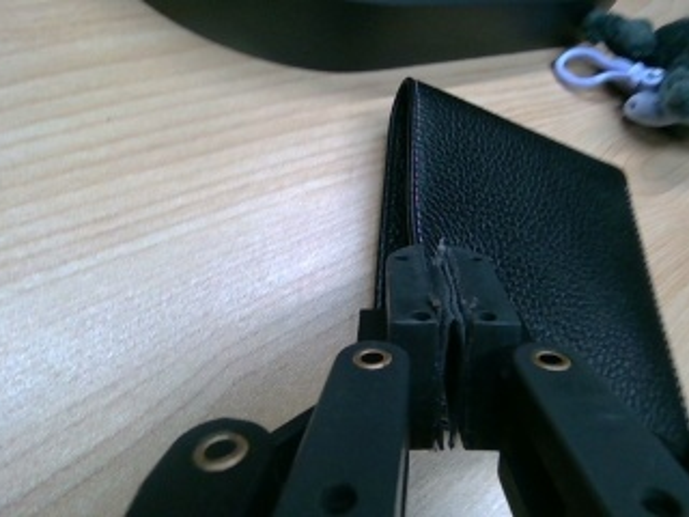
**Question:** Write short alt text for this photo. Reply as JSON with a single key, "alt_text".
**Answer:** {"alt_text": "A robot gripper in front of a black leather wallet on a light wood-grain table"}

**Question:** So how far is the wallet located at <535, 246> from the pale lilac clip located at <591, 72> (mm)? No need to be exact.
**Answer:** 159 millimetres

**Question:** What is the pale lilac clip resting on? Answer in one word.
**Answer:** Table

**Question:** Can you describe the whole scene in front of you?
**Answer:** My dark gripper is in the foreground, with a black textured leather wallet just beyond it on a light wood-grain surface. Part of a smooth black object shows at the top edge, and a pale lilac clip lies beside something dark green and fuzzy in the top right corner.

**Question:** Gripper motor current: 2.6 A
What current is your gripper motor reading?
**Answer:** My gripper motor current is reading 2.6 A.

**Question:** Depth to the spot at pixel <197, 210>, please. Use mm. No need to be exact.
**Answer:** 131 millimetres

